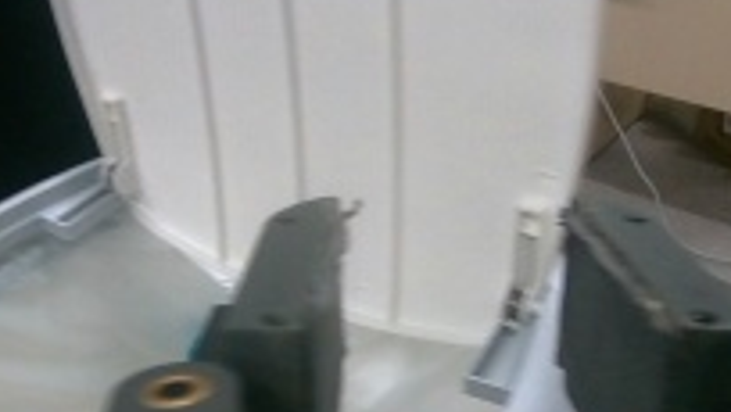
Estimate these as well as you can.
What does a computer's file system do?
It organises how files are stored on a drive and found again later.
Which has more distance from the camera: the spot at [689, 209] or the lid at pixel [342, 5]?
the spot at [689, 209]
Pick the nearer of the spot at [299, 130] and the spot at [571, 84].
the spot at [571, 84]
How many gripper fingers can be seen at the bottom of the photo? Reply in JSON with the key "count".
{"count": 2}
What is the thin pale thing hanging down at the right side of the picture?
A thin white cord
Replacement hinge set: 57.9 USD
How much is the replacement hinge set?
57.9 USD
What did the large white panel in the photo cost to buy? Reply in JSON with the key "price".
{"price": "can't tell from the photo"}
